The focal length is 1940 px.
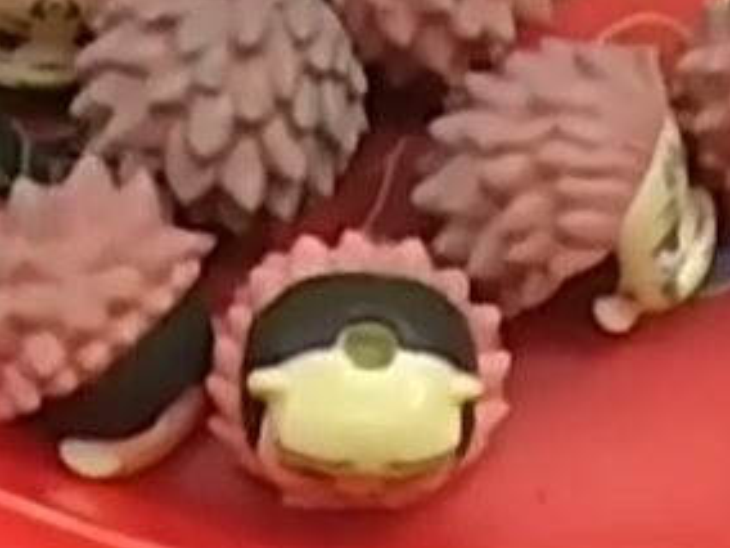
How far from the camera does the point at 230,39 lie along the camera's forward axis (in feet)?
0.444

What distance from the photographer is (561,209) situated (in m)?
0.133

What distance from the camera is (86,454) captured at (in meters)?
0.137

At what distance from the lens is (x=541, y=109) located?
0.443 ft

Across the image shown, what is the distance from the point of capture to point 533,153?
5.21 inches

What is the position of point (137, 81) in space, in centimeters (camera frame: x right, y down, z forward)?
(-1.6, -1.3, 13.6)

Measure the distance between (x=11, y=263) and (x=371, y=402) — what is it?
26mm

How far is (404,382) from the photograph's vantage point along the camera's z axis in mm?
129

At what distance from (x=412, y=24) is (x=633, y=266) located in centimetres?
2.3

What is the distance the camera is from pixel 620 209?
5.28 inches

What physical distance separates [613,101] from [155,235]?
1.30 inches

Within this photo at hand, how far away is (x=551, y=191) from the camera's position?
5.21 inches

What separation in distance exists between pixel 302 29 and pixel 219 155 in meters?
0.011

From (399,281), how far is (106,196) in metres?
0.021

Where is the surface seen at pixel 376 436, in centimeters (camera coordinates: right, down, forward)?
(0.1, 1.1, 12.7)

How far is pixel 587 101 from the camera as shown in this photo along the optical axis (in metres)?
0.134

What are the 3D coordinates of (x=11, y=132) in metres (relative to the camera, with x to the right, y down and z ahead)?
(-0.027, -0.011, 0.148)
